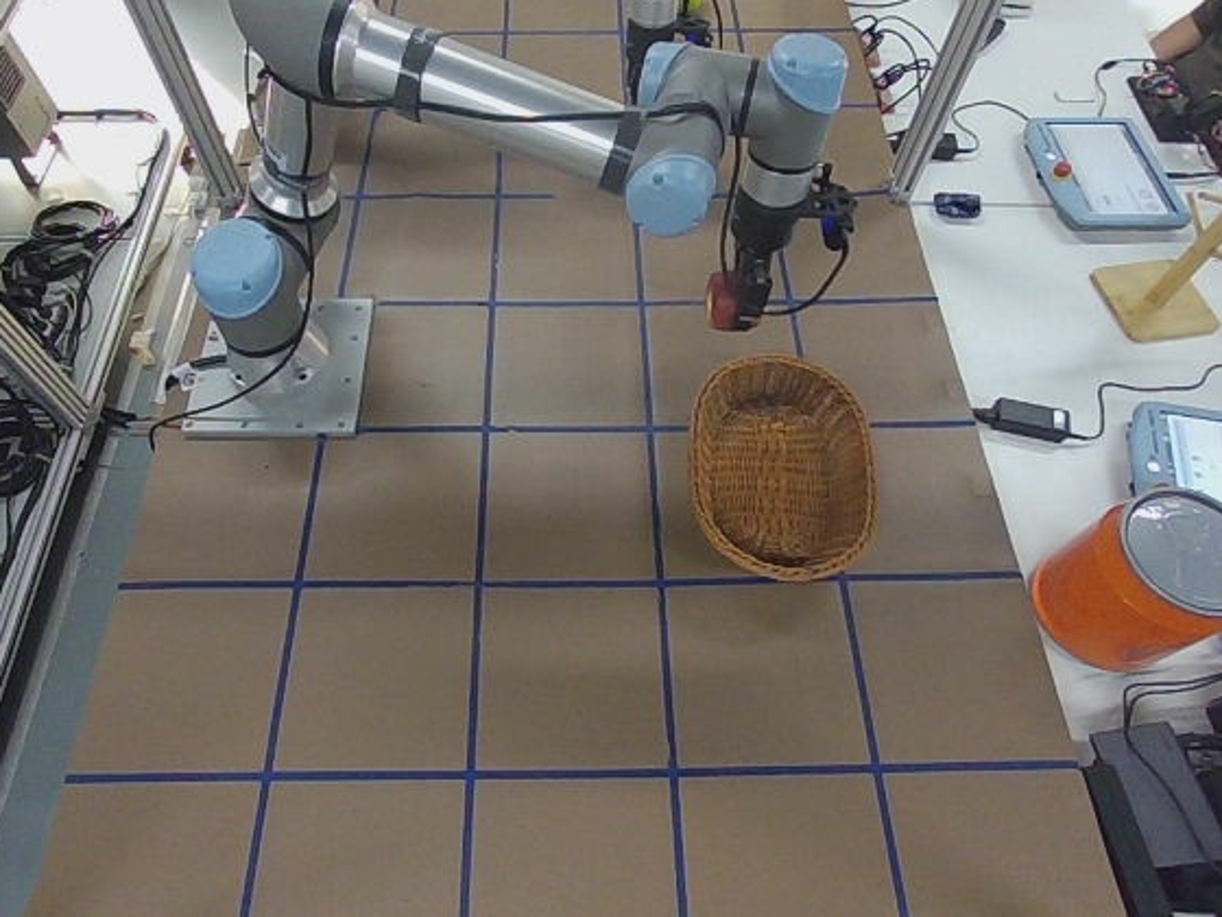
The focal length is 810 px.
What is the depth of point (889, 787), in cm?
93.6
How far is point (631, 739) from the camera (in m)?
0.964
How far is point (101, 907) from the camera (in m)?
0.878
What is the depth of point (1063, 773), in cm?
93.7
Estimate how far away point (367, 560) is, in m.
1.085
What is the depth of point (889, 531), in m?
1.093
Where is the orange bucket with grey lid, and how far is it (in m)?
(1151, 577), 0.920 m
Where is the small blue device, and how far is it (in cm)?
(945, 204), 149.4 cm
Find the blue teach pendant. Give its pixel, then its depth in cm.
(1100, 173), 151.4 cm
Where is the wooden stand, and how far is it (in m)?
(1151, 300), 1.376 m
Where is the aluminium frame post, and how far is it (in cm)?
(985, 3), 110.1 cm
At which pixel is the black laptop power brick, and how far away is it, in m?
(1041, 422), 1.248 m
